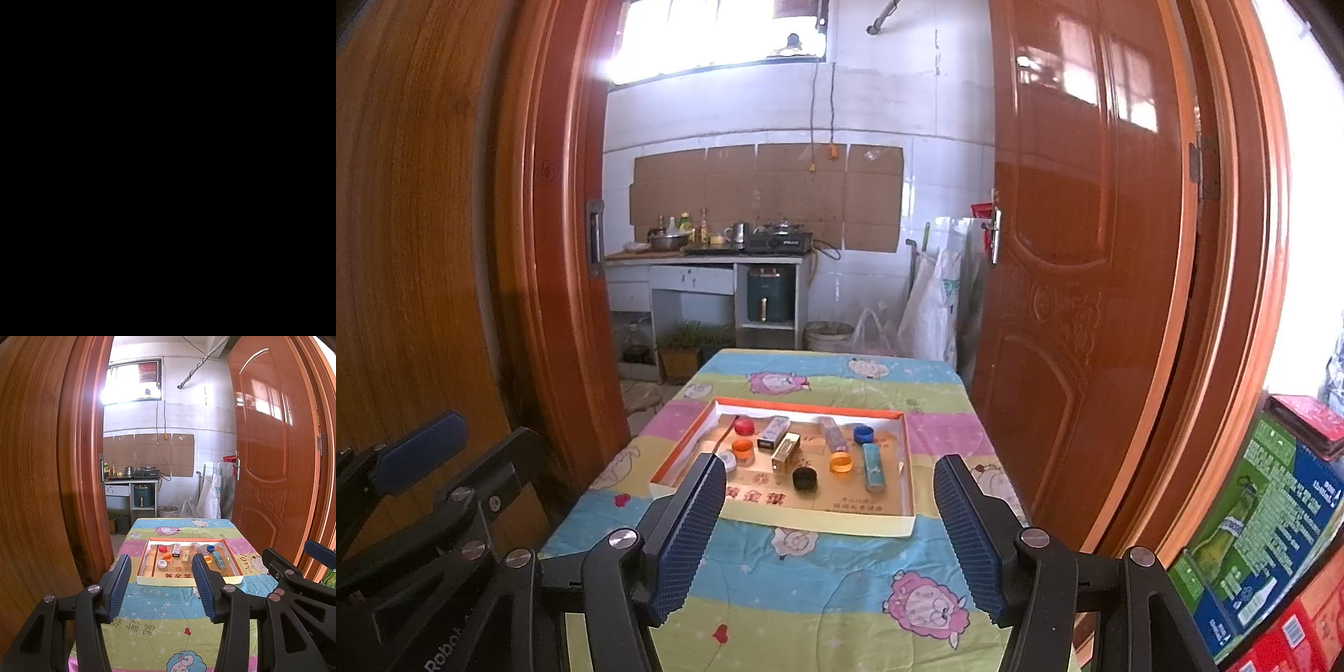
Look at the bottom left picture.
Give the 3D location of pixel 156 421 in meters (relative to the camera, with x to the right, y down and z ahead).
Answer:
(-0.157, -1.259, 2.187)

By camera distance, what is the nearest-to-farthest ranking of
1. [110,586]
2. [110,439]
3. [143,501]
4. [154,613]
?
[110,586], [154,613], [143,501], [110,439]

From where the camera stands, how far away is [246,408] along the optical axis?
3.060 feet

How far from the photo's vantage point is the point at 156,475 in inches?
73.88

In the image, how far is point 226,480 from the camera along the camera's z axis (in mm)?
1908

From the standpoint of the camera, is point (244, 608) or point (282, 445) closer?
point (244, 608)

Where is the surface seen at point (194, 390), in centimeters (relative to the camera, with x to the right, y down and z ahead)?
(43.5, -183.0, 205.7)

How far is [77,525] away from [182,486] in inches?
82.80

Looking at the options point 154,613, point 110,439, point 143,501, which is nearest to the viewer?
point 154,613

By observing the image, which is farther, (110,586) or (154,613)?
(154,613)

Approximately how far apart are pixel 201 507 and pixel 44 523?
174.8 cm

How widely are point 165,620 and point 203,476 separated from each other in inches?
87.57

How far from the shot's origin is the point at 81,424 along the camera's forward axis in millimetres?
295

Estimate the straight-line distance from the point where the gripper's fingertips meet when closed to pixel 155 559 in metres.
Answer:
0.402

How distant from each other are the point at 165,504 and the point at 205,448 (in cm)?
106.4

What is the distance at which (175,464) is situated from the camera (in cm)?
233.7

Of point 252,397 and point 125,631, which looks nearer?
point 125,631

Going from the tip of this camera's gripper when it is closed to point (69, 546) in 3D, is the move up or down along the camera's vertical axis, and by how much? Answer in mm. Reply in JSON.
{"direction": "down", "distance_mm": 39}

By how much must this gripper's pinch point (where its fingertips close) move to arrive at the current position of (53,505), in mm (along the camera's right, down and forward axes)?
(-198, -47, 102)

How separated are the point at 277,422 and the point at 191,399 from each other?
6.267ft

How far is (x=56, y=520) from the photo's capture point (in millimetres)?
235

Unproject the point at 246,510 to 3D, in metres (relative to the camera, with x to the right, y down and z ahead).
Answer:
(0.590, 0.039, 1.097)

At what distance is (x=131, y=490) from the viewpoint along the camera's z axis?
1.936m

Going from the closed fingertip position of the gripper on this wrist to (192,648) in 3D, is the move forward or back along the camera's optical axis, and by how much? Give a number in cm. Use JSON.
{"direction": "forward", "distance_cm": 8.0}

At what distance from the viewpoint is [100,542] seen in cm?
42.2

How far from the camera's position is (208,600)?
0.075 metres

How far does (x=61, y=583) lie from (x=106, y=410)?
265.5cm
